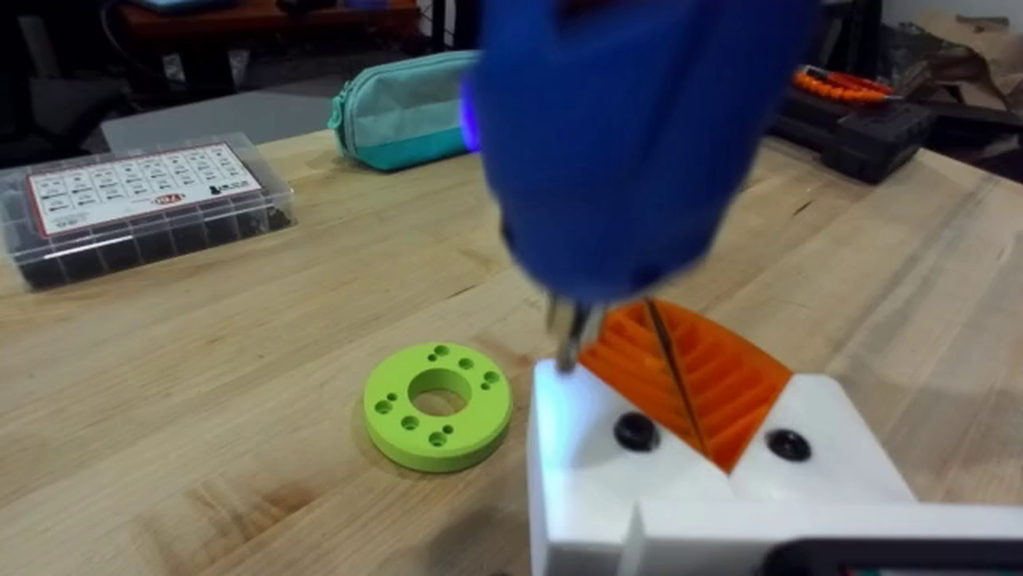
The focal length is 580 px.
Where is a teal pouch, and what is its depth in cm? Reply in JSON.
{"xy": [400, 111], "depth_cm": 57.6}
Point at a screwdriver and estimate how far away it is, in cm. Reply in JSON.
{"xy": [630, 144], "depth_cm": 7.4}
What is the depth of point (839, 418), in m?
0.103
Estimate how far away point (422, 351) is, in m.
0.372
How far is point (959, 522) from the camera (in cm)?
7.9
